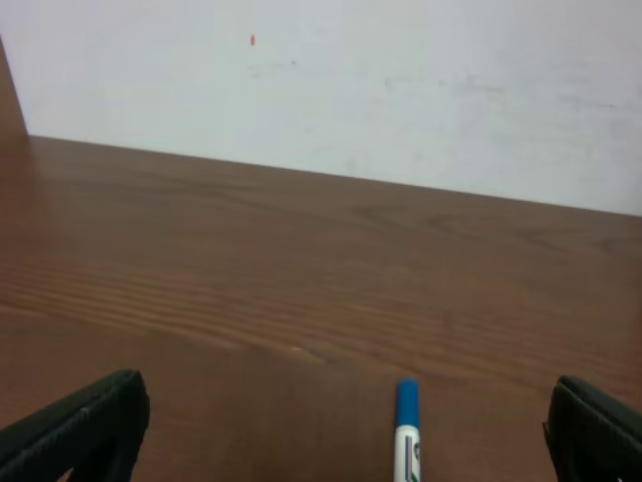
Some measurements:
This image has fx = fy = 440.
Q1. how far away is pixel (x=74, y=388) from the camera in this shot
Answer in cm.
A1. Its depth is about 29.4 cm.

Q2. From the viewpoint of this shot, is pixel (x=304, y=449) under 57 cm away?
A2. Yes.

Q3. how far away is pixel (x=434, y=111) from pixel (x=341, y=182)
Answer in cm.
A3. I'd say 15.4 cm.

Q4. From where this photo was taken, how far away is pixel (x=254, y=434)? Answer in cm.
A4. 27.0 cm or so.

